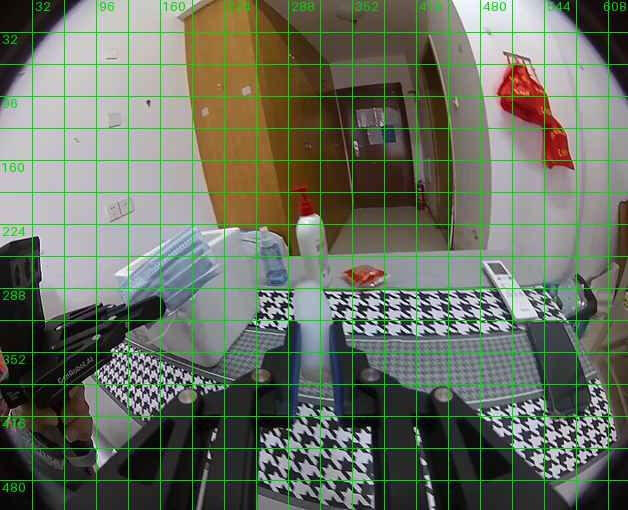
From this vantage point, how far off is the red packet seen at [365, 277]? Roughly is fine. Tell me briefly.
About 440 millimetres.

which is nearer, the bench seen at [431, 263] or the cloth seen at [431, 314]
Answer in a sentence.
The nearer one is the cloth.

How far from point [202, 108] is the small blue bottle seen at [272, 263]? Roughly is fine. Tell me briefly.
About 1554 millimetres, straight-line.

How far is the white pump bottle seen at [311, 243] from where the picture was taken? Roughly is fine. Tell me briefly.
Around 423 millimetres.

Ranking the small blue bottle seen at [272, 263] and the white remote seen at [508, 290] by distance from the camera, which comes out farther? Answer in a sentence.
The small blue bottle is further away.

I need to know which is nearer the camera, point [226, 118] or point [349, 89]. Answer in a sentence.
Point [226, 118] is nearer the lens.

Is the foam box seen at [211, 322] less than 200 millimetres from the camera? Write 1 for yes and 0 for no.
0

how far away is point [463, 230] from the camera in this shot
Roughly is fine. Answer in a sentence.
It's roughly 1603 millimetres from the lens.

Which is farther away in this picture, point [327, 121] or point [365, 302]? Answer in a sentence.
Point [327, 121] is the farther one.

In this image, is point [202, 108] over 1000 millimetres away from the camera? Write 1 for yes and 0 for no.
1

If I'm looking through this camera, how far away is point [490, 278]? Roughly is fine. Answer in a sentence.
Point [490, 278] sits about 386 millimetres away.

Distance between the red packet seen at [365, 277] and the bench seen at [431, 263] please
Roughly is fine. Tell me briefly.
Approximately 169 millimetres.

